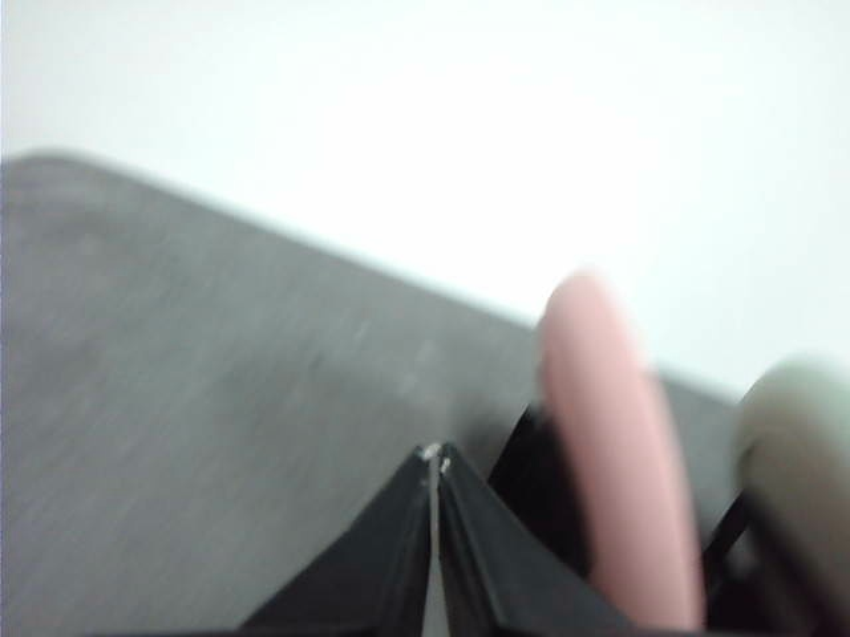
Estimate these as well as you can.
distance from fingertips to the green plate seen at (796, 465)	26.9 cm
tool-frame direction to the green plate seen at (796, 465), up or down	down
